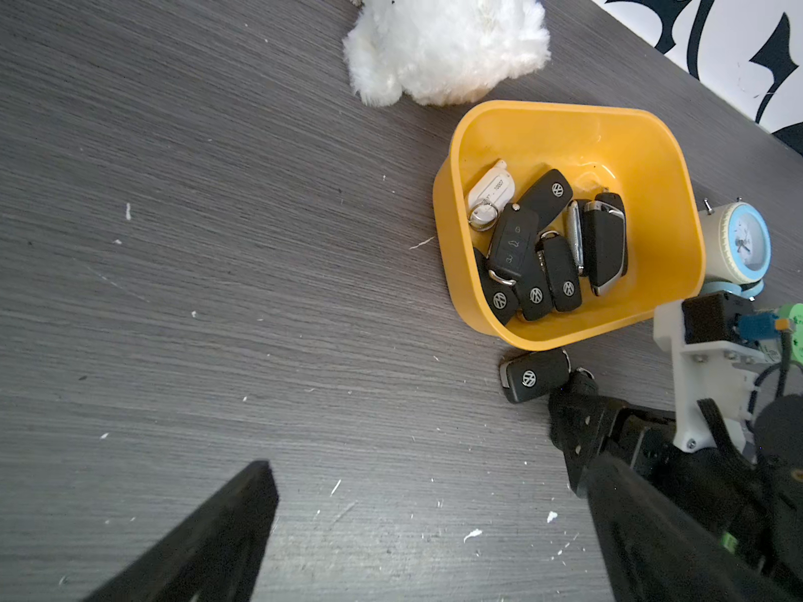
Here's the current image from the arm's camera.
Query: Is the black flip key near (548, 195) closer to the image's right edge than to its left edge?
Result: yes
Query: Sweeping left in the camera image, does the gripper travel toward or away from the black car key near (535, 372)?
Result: away from
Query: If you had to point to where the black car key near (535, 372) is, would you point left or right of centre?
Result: right
